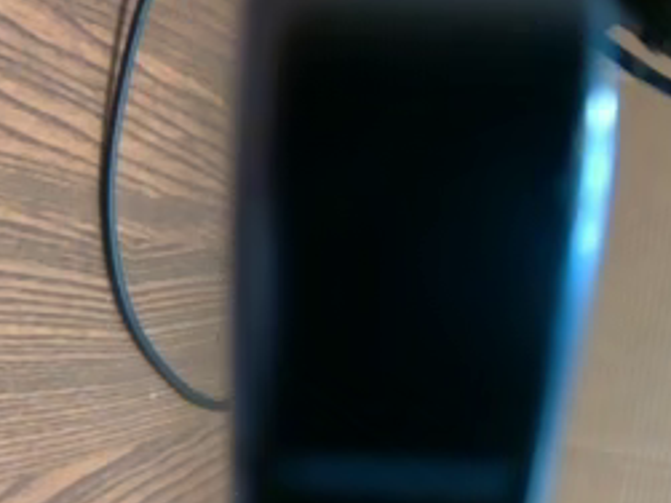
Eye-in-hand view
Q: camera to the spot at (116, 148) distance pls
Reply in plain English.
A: I'd say 33.3 cm.
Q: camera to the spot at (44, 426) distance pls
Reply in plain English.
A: I'd say 30.7 cm.
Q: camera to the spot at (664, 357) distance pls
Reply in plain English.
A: I'd say 89.4 cm.
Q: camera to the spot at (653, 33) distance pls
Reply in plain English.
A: I'd say 38.5 cm.
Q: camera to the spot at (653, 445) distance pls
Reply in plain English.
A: I'd say 89.2 cm.
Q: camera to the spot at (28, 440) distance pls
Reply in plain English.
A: I'd say 29.9 cm.
